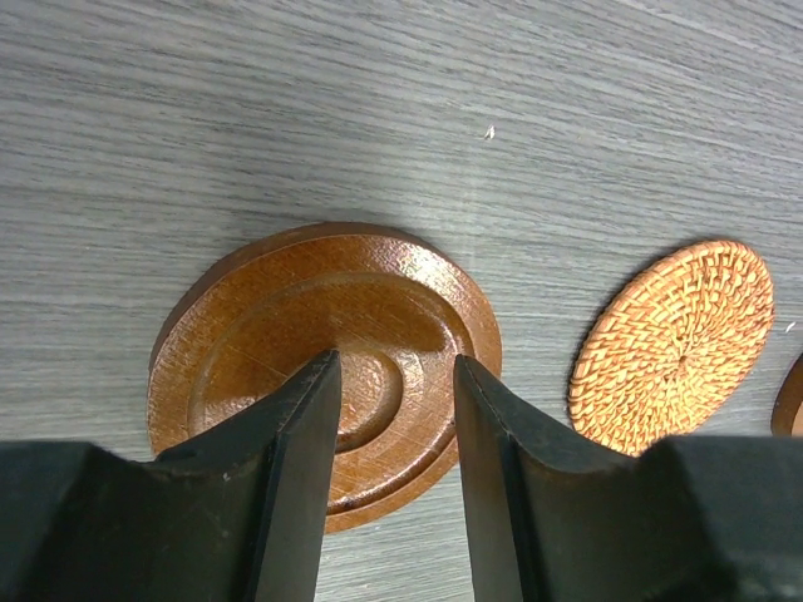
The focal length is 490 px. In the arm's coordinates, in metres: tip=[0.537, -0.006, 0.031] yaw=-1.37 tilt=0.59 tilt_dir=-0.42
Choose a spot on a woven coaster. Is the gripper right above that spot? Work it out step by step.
Woven coaster: pixel (679, 339)
Going straight down, the gripper lands at: (394, 358)
Offset right in the image ≈ 0.127 m
Offset up in the image ≈ -0.018 m (measured in the arm's xy plane; from this camera angle, the point appears above the landing spot)
Image right, in the arm's axes = (cos(yaw), sin(yaw)) = (cos(-1.37), sin(-1.37)) = (0.199, -0.980)
Image up, in the arm's axes = (-sin(yaw), cos(yaw)) = (0.980, 0.199)
Move = offset right * image right + offset up * image up = 0.127 * (0.199, -0.980) + (-0.018) * (0.980, 0.199) = (0.008, -0.128) m
Target = tip + move = (0.537, -0.006) + (0.008, -0.128) = (0.545, -0.134) m
Length of the move = sqrt(0.008^2 + (-0.128)^2) = 0.128 m
Lined up (within 0.02 m)? 0.128 >= 0.02, so no
